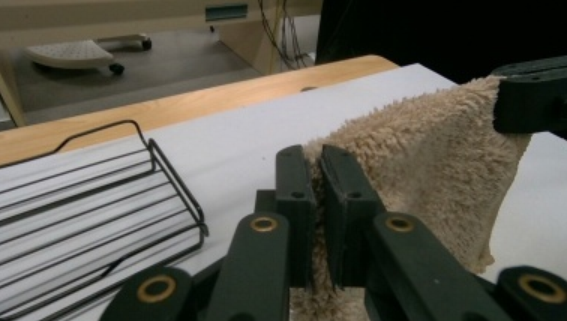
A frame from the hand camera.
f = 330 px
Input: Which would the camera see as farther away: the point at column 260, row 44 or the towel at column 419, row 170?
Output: the point at column 260, row 44
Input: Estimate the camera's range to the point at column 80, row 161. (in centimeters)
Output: approx. 33.6 cm
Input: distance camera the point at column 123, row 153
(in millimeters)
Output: approx. 351 mm
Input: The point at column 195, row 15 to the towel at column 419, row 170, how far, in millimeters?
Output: approx. 1468 mm
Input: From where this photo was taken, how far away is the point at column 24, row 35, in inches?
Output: approx. 42.3 in
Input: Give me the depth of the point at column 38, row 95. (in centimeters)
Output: approx. 141.3 cm
